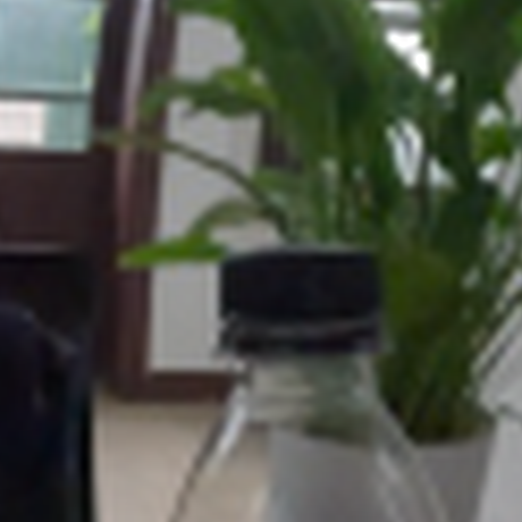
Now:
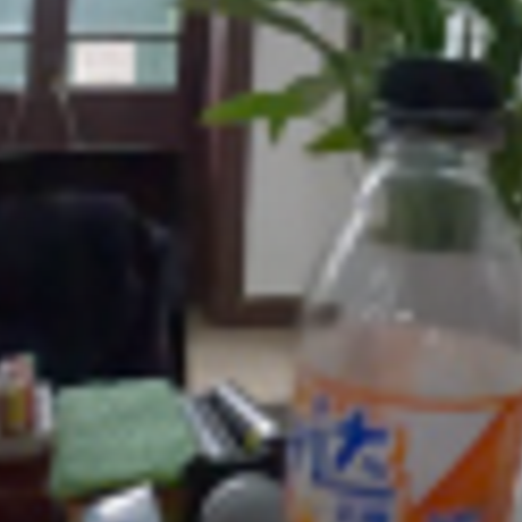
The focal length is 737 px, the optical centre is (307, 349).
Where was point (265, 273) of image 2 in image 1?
[172, 349]
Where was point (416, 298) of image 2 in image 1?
moved
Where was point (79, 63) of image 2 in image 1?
out of view
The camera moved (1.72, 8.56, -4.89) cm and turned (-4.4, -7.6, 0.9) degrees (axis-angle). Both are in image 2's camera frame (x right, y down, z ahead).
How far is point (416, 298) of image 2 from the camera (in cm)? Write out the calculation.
In image 1: it moved, so can't triangulate
Depth by eye: about 14.8 cm
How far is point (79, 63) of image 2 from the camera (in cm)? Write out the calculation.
In image 1: out of view, so can't triangulate
Depth by eye: about 328.8 cm
